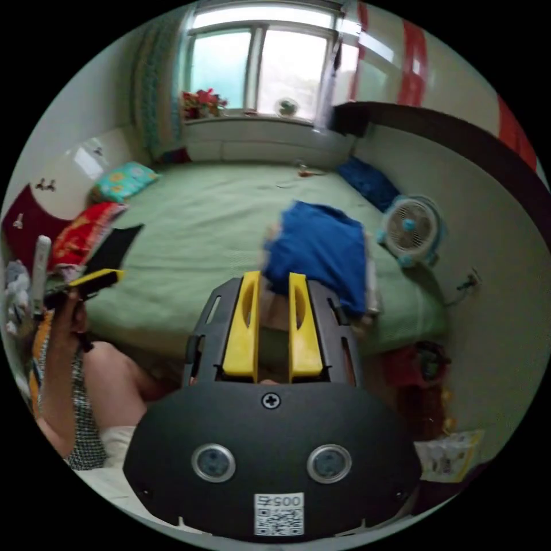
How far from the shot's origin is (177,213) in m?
0.686

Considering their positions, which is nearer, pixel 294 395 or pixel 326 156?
pixel 294 395

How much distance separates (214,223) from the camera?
0.660 metres

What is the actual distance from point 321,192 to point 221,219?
0.724 meters

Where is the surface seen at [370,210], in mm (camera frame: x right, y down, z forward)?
(639, -473, 939)

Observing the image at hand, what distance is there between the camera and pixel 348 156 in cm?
140.3

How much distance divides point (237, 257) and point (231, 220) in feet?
0.785

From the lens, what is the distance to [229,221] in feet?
2.211

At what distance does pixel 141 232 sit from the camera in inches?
23.11

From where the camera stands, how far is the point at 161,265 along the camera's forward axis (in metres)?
0.503

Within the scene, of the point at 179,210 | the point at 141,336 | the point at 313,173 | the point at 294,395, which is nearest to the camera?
the point at 294,395

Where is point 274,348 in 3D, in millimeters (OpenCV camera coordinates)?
(-9, 182, 405)

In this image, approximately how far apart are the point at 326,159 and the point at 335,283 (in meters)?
1.767

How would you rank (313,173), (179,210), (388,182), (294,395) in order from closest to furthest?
(294,395)
(179,210)
(388,182)
(313,173)

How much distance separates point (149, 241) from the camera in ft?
1.828

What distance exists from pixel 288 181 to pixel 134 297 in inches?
45.94

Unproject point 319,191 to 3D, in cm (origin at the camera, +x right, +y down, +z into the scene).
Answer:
(29.7, -61.4, 100.6)

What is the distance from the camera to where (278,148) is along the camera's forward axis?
132.9cm

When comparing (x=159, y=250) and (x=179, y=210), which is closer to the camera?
(x=159, y=250)

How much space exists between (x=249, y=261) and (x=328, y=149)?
1684mm

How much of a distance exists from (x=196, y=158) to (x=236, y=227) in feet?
4.605

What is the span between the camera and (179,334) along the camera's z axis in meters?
0.394

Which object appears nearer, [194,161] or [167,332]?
[167,332]
